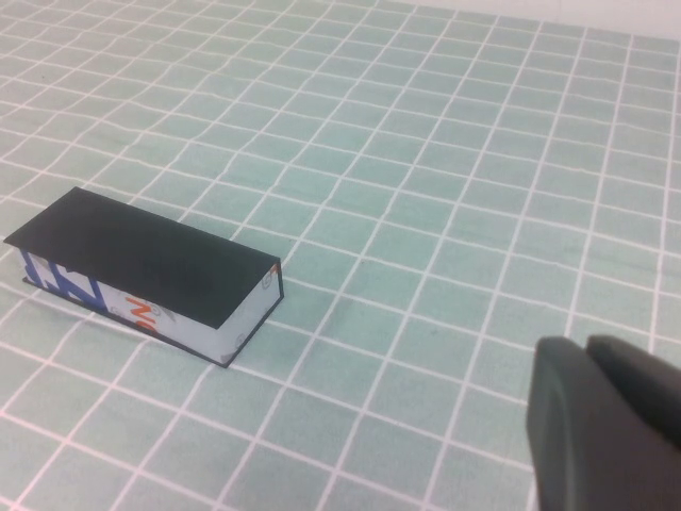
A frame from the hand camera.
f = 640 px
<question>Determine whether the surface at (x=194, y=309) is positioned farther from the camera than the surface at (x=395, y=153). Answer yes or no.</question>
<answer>no</answer>
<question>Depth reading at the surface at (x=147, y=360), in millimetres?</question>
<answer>402 mm</answer>
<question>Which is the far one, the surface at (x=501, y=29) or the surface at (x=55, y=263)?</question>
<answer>the surface at (x=501, y=29)</answer>
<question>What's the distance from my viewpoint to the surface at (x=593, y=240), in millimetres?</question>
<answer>470 mm</answer>
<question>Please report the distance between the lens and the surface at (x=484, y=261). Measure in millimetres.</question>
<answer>457 mm</answer>
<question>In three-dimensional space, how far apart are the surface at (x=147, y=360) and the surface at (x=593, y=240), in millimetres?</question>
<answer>320 mm</answer>
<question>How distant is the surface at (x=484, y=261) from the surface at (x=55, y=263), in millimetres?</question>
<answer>286 mm</answer>
